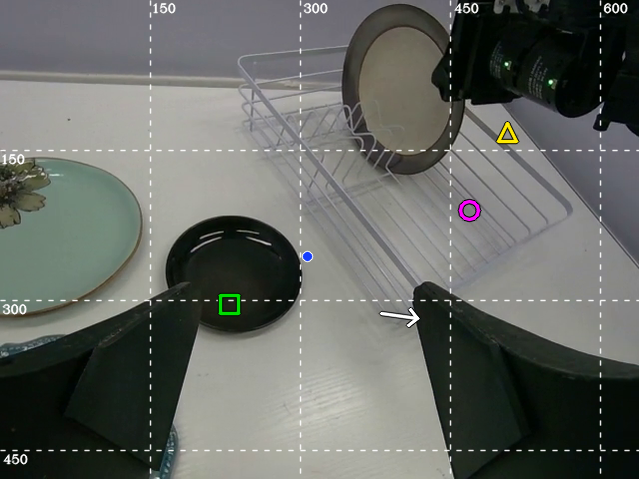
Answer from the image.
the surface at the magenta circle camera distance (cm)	64
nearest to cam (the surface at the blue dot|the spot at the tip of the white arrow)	spot at the tip of the white arrow
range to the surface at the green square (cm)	42
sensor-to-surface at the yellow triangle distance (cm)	81
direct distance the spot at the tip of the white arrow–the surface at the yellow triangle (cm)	80
